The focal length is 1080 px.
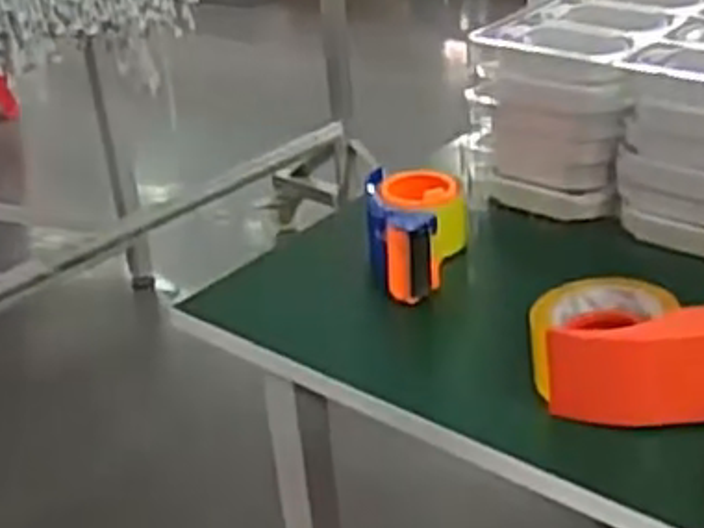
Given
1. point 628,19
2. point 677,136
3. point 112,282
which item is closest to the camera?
point 677,136

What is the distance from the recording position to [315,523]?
1.087m

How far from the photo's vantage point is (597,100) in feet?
3.279

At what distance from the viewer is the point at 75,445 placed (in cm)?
186.4

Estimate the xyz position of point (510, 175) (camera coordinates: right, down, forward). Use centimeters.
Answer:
(16.2, -9.1, 109.5)

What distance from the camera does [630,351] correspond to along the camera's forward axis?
0.770 meters

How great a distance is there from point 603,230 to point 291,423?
1.147 ft

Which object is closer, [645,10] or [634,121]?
[634,121]

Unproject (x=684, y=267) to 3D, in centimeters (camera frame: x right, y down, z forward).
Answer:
(31.4, 0.4, 100.6)

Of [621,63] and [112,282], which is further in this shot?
[112,282]

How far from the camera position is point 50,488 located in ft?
6.059

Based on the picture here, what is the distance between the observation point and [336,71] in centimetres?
240.6

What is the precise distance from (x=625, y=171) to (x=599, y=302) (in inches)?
8.71

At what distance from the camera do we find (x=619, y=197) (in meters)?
1.024

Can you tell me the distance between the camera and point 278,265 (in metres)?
1.015

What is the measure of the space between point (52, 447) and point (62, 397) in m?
0.084

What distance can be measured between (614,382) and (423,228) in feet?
0.764

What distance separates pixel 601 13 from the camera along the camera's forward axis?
3.622 feet

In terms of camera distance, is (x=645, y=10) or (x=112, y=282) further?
(x=112, y=282)

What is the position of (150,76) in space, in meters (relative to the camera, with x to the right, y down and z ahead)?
(-0.473, -0.444, 2.583)

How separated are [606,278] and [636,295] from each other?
0.026 m

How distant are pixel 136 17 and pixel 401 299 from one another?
1.092m

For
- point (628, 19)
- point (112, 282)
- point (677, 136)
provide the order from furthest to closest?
point (112, 282) > point (628, 19) > point (677, 136)
